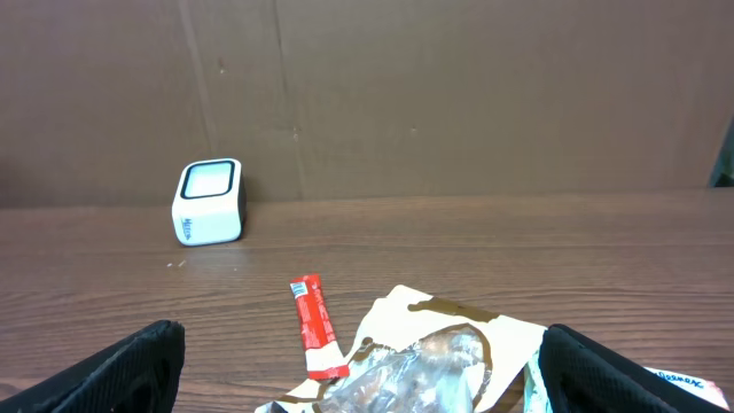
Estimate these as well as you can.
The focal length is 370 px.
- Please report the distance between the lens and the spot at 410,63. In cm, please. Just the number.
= 55.2
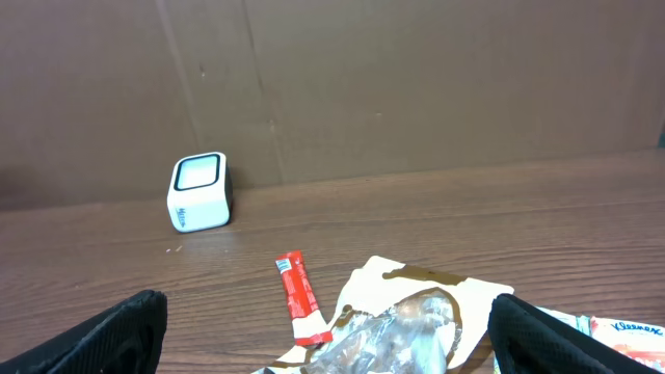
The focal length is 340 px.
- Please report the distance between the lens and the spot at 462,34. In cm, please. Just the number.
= 52.6
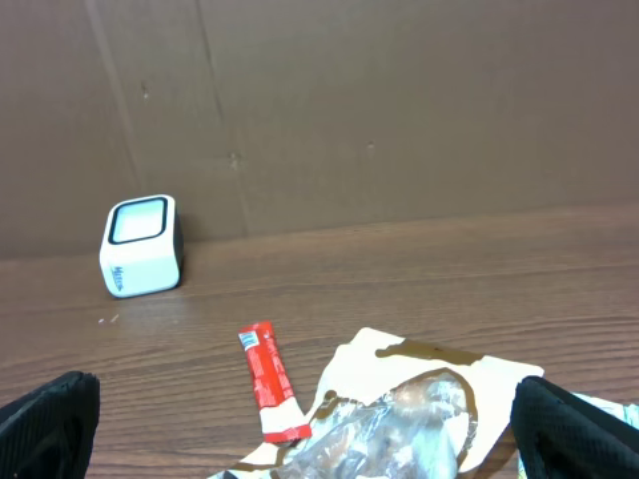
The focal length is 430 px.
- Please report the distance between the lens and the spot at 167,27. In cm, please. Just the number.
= 54.0
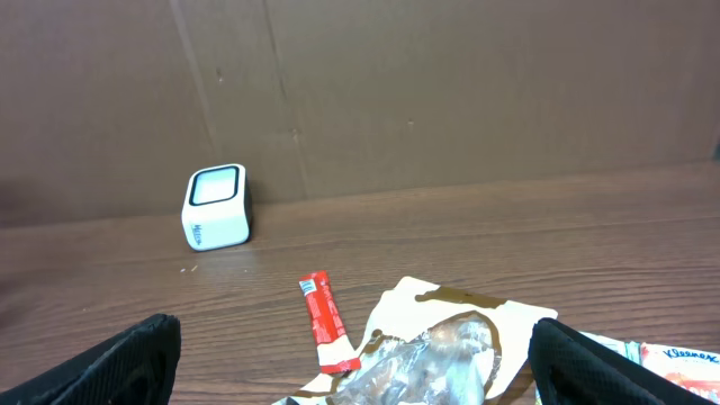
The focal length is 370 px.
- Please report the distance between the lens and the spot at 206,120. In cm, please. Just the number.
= 61.8
